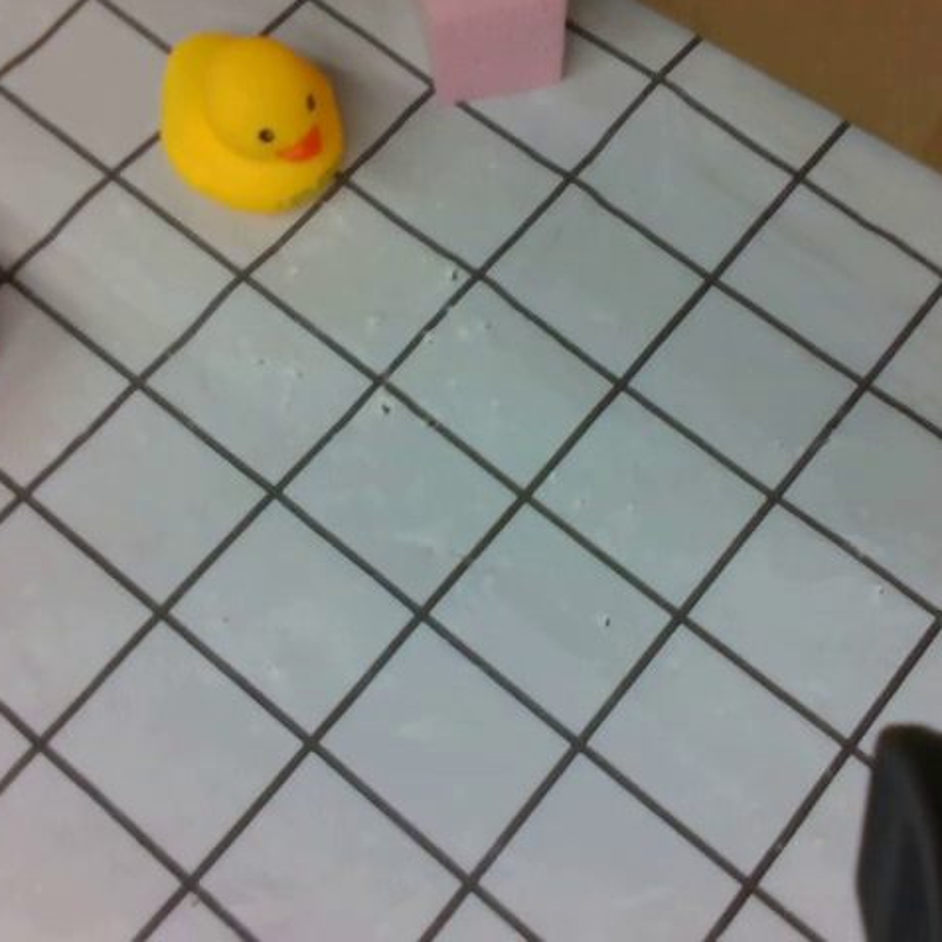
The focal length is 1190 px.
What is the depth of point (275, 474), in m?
0.299
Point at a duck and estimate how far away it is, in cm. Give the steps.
Location: (253, 127)
Edges: (163, 119), (343, 126)
Size in pixels = sqrt((343 - 163)^2 + (126 - 119)^2) = 180 px
Actual size: about 4.7 cm
Distance from the camera = focal length * actual size / size in pixels = 1190 * 4.7 / 180 = 31.1 cm
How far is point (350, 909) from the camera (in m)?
0.266
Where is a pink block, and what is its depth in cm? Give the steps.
Location: (494, 42)
Edges: (431, 48), (563, 48)
Size in pixels = 563 - 431 = 132 px
Actual size: about 3.6 cm
Distance from the camera = focal length * actual size / size in pixels = 1190 * 3.6 / 132 = 32.5 cm
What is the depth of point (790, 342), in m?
0.313
